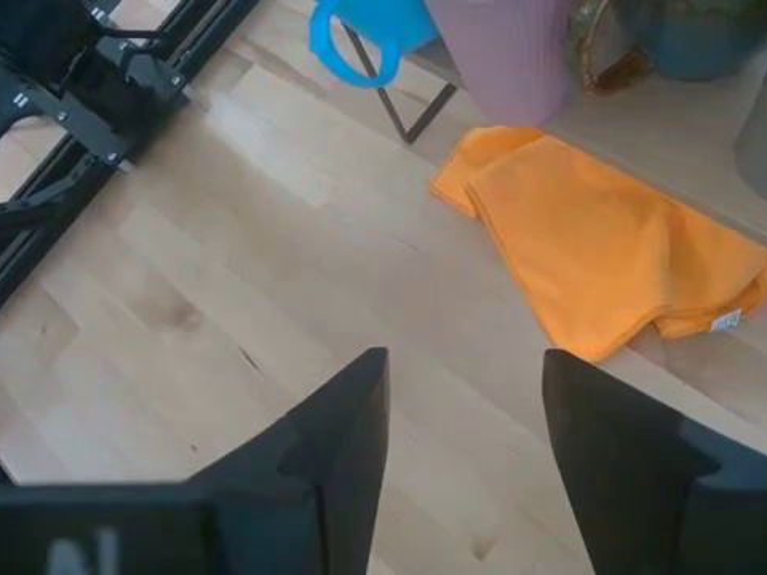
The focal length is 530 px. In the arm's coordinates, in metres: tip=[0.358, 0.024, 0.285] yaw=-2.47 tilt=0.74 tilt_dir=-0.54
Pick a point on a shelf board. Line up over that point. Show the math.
Shelf board: at (659, 130)
Where the gripper would land: (570, 438)
Error right in the image ≈ 0.067 m
Error up in the image ≈ 0.151 m
Image right, in the arm's axes = (cos(yaw), sin(yaw)) = (cos(-2.47), sin(-2.47)) = (-0.783, -0.622)
Image up, in the arm's axes = (-sin(yaw), cos(yaw)) = (0.622, -0.783)
Move = error right × image right + error up × image up = 0.067 × (-0.783, -0.622) + 0.151 × (0.622, -0.783) = (0.041, -0.160) m
Target = tip + move = (0.358, 0.024) + (0.041, -0.160) = (0.399, -0.136) m
Length of the move = √(0.041² + (-0.160)²) = 0.165 m
Lined up already (within 0.02 m)? 0.165 ≥ 0.02, so no
